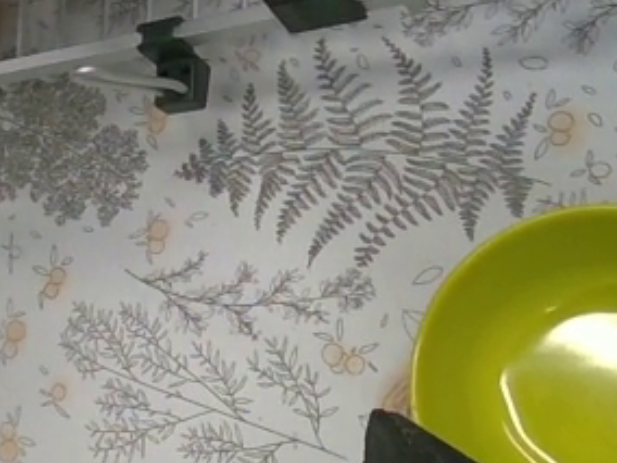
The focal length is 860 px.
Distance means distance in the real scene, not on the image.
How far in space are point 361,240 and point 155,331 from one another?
0.341 feet

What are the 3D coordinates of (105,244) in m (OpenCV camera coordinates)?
(-0.099, 0.006, 0.411)

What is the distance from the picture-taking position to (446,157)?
36.1 cm

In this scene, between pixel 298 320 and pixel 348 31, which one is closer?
pixel 298 320

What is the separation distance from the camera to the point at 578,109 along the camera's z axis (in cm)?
34.8

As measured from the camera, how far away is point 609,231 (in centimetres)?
29.2

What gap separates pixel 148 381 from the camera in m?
0.38

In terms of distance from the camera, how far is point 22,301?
0.42m

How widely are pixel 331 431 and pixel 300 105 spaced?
5.65 inches

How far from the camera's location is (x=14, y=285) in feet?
1.39

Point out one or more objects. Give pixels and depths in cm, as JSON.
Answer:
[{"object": "lime-green bowl", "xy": [613, 366], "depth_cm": 31.2}]

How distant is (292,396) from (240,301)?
49 millimetres

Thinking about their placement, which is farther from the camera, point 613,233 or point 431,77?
point 431,77

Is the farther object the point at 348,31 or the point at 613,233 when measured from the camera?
the point at 348,31

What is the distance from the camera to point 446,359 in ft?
0.99

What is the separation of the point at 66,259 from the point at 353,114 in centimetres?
15.6

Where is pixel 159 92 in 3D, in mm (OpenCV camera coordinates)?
(-62, -57, 355)

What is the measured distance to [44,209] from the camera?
429mm
